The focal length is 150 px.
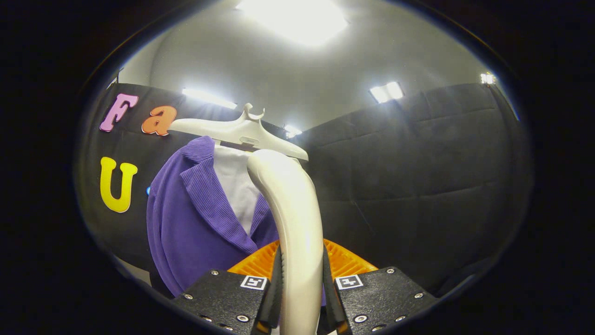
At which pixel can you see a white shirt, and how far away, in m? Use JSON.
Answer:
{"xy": [234, 181], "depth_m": 0.277}

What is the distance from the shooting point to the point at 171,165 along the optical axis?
0.19 meters

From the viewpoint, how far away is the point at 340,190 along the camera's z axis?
2.536ft

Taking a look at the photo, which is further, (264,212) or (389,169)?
(389,169)

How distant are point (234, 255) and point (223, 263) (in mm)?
30

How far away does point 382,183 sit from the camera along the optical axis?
623 millimetres

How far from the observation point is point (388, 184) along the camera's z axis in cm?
60.2

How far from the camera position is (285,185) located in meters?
0.12

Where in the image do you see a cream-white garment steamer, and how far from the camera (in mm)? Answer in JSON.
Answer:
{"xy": [293, 218], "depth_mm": 110}

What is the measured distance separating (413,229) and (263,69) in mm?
2555

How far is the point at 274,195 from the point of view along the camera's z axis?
117 mm

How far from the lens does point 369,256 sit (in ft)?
1.87

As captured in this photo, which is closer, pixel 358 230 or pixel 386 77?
pixel 358 230

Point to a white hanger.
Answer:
[239, 130]

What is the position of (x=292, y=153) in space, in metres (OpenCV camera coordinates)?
(-0.028, -0.065, 0.431)

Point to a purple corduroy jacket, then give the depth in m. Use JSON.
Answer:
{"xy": [186, 223], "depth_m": 0.184}

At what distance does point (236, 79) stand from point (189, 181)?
2.49m

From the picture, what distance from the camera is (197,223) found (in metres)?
0.20

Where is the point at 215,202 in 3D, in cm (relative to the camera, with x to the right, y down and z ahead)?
(-14.2, 5.4, 21.7)

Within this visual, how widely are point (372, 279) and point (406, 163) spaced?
26.10 inches

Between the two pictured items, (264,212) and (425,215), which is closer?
(264,212)
